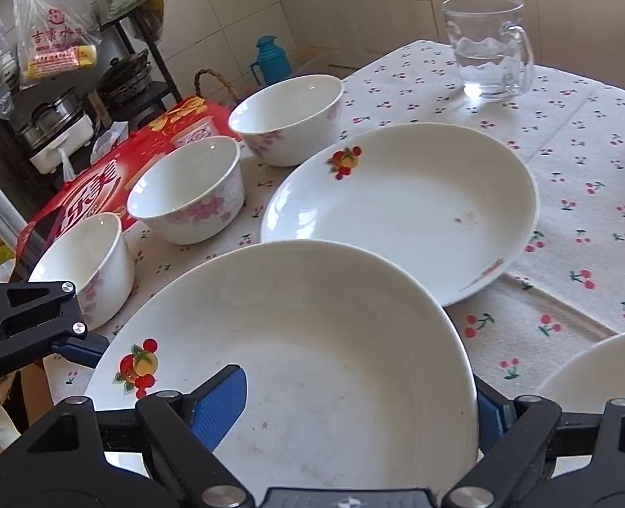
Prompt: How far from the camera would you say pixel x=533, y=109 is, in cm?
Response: 34.1 cm

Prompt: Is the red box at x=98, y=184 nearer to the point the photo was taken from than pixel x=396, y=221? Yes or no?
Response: no

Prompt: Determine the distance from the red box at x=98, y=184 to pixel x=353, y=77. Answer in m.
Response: 0.423 m

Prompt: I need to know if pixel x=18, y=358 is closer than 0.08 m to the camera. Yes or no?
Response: no

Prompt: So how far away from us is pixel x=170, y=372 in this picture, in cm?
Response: 17.6 cm

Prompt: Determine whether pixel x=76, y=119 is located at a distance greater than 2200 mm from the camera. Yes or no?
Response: no

